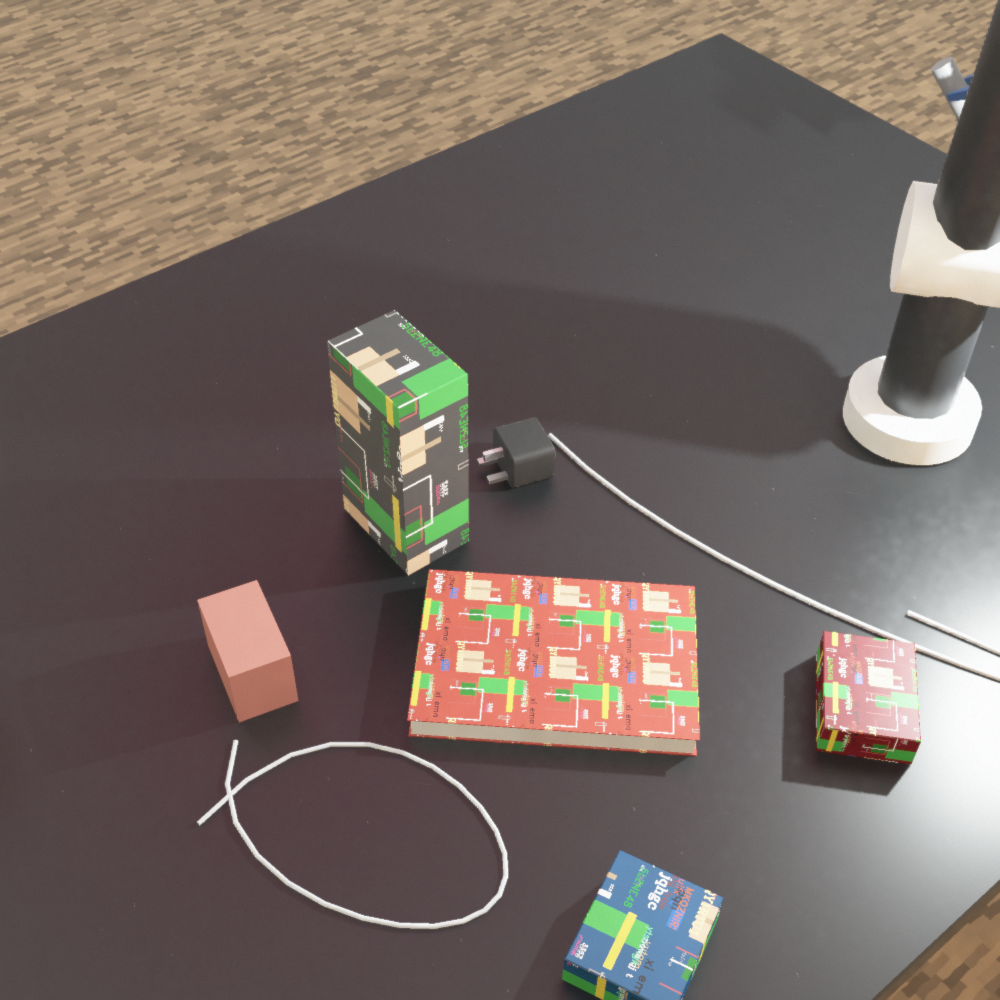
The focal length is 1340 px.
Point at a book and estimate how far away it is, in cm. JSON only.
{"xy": [557, 663], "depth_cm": 97.7}
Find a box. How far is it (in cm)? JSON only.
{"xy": [867, 698], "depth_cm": 94.8}
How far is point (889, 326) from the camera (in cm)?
128.2
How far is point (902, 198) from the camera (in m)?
1.43
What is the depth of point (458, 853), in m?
0.89
